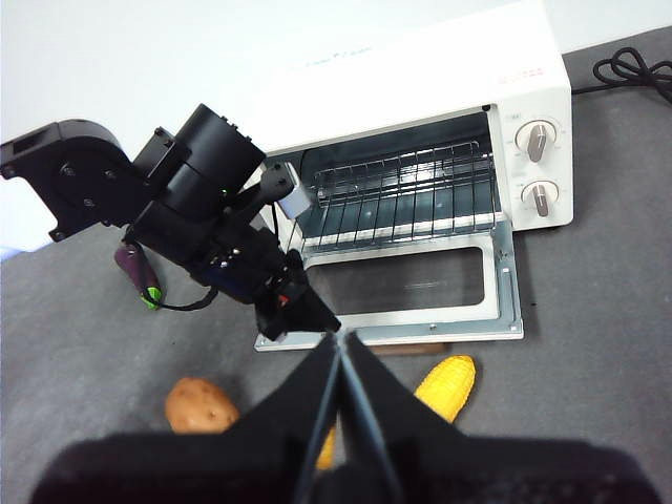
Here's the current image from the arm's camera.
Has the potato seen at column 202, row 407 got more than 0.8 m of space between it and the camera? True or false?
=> false
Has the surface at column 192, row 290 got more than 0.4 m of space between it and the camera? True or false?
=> true
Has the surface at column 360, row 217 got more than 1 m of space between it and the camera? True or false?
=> false
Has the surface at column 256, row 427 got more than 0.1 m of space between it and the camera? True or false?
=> false
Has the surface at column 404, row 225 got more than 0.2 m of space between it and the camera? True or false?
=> true
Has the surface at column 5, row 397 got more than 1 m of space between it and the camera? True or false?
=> false
